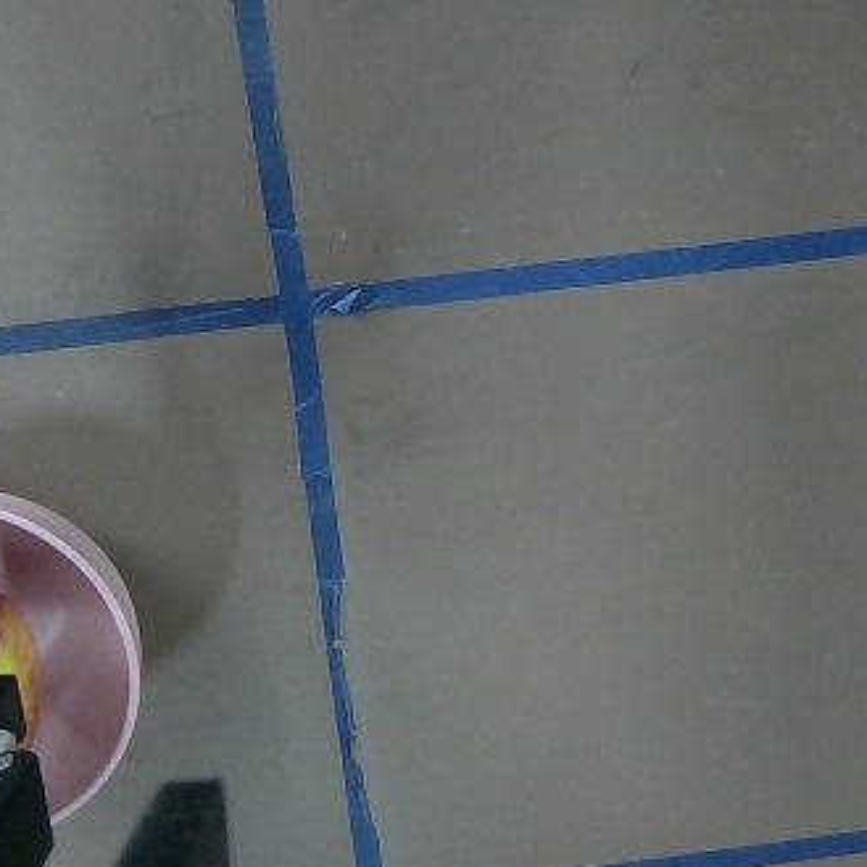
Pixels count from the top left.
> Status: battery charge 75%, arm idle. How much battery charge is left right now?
The battery charge is at 75%.
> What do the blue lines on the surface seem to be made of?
Adhesive tape
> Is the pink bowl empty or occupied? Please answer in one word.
Occupied
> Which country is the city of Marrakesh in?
Marrakesh is in Morocco.
> How far ahead of your fingertips is the bowl at pixel x=88, y=610, counting only the way the gripper faces? Reply in plain English.
Approximately 254 millimeters.
> Tell me if the bowl at pixel x=88, y=610 is further right than the fingers. (yes/no)
no
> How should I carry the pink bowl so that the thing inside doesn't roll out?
Keep it level
